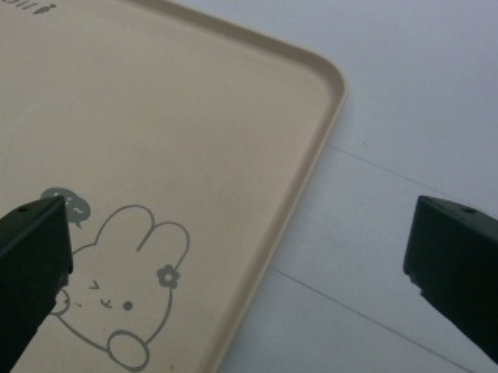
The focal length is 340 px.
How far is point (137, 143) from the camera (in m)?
0.214
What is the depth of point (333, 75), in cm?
23.8
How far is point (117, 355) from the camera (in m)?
0.157
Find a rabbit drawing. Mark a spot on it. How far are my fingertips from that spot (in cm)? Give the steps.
Where the fingertips would meet: at (231, 205), depth: about 11.2 cm
Rabbit drawing: at (125, 286), depth: about 17.1 cm
Ahead = object depth - fingertip depth = 17.1 - 11.2 = 5.9 cm
Right of the fingertips: about -4.9 cm
Down from the fingertips: about 4.5 cm
Total distance = sqrt(ahead^2 + right^2 + down^2) = sqrt(5.9^2 + (-4.9)^2 + 4.5^2) = 8.9 cm
